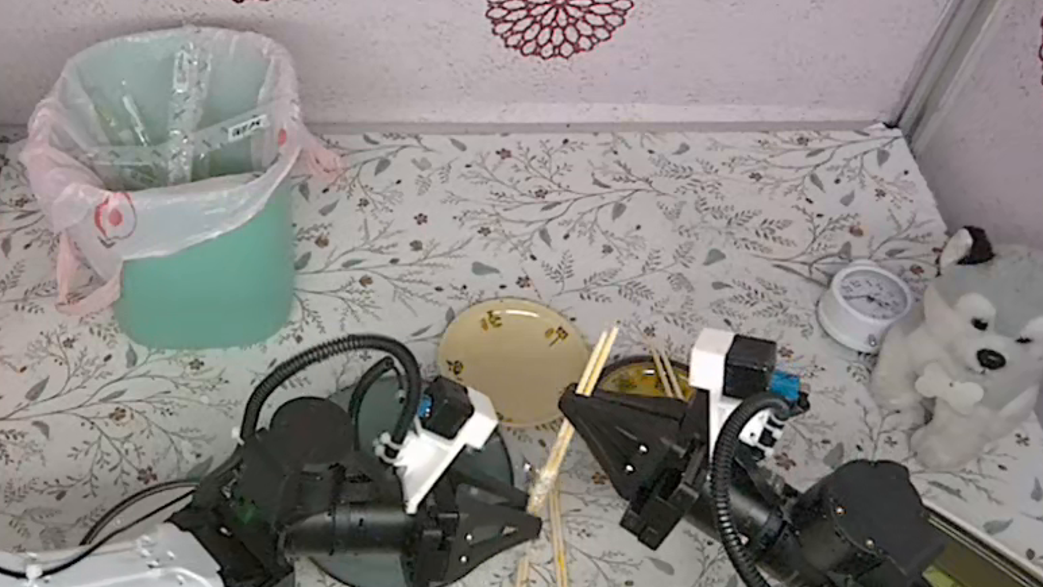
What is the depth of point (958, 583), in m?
0.831
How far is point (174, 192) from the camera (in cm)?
83.3
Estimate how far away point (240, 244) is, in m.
0.840
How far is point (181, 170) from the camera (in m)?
0.921
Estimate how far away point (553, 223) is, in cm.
115.3
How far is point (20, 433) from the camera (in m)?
0.980
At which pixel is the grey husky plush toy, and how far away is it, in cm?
(974, 356), 85.5 cm
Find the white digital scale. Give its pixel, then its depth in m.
(942, 537), 0.565 m
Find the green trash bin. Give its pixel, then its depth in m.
(172, 150), 0.923 m
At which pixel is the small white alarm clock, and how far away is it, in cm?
(865, 298), 103.4 cm
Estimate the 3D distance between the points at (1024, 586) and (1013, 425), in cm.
19.3
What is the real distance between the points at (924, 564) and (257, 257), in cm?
52.3
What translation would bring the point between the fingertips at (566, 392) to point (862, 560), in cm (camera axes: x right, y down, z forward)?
15.0, 7.7, -11.6
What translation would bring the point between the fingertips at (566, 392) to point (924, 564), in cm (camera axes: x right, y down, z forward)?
17.5, 7.3, -13.5
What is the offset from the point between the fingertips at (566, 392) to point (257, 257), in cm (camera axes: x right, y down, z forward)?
-23.3, -8.8, 15.0
